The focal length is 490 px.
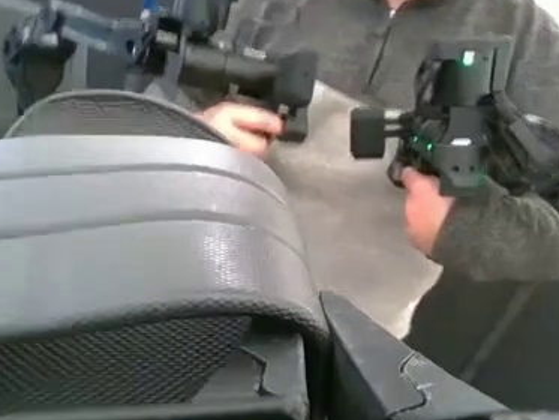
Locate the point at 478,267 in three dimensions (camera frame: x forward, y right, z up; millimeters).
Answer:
(574, 234, -68)

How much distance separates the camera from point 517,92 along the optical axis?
2.179ft

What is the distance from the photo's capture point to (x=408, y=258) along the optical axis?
74.9 cm

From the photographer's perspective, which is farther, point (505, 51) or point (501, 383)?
point (501, 383)

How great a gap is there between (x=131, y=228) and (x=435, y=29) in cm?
69.2

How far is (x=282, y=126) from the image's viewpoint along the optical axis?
56.6cm

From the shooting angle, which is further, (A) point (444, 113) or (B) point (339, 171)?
(B) point (339, 171)

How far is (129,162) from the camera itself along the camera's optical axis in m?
0.113

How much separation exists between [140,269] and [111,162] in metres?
0.037

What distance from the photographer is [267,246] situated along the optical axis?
9.9 cm

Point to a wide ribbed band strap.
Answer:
(84,233)

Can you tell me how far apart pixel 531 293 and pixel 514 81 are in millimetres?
1853

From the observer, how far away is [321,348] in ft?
0.282

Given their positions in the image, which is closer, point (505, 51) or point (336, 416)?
point (336, 416)

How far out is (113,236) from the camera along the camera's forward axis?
9.3 centimetres

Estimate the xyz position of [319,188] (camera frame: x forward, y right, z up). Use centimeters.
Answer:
(70.8, 5.8, 3.1)

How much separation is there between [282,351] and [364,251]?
2.225 feet

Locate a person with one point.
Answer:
(385, 173)

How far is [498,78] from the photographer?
1.662 ft
